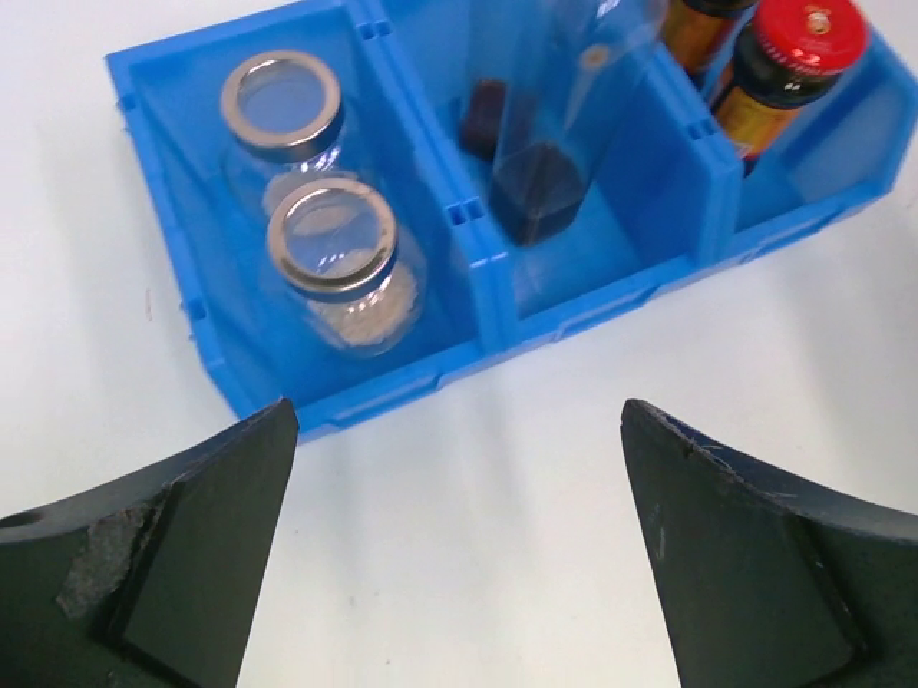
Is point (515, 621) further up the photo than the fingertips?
no
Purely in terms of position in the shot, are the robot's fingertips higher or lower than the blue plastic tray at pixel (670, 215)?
lower
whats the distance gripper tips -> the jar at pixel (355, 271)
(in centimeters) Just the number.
16.2
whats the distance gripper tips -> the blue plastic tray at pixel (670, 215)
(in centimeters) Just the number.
27.6
